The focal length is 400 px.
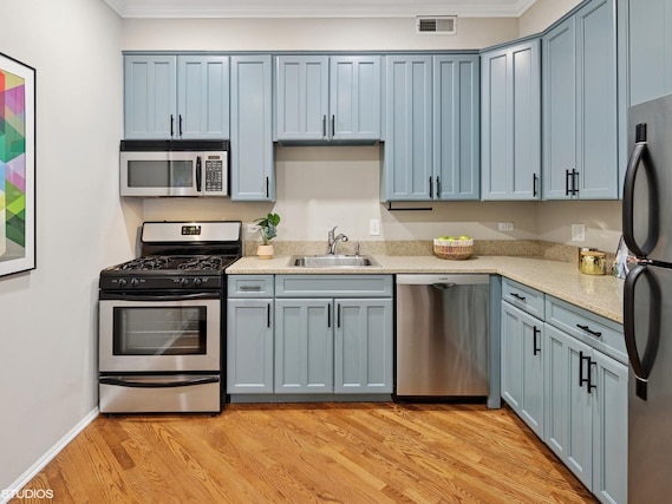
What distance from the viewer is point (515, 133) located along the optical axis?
285 centimetres

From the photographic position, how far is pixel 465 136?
9.90 ft

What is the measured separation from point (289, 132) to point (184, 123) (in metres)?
0.79

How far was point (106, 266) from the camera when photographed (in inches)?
107

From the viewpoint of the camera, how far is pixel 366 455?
2.19m

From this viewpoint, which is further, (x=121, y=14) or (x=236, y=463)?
(x=121, y=14)

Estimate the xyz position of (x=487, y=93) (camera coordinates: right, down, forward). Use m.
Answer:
(1.11, -1.16, 2.93)

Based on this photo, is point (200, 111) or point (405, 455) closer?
point (405, 455)

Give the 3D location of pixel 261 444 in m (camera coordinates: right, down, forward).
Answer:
(-0.43, 1.10, 2.29)

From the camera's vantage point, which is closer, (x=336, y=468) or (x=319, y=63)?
(x=336, y=468)

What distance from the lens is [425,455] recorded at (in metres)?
2.19

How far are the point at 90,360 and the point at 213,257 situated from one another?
1.05 meters

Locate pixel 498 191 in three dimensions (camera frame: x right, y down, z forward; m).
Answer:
(1.20, -0.45, 2.95)

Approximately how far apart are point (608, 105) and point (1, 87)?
294 centimetres

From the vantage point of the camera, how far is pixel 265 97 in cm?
299

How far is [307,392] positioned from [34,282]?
172cm

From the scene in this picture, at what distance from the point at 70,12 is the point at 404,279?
258cm

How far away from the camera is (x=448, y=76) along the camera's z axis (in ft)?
9.83

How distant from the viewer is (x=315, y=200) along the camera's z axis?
3.35 m

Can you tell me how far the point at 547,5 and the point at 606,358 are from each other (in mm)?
2575

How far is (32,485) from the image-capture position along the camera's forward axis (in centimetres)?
195
